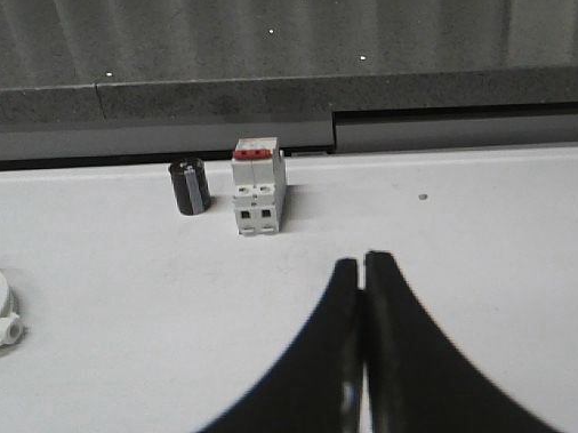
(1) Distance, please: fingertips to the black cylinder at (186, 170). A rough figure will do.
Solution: Approx. 41 cm
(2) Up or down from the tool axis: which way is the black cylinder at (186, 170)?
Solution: Down
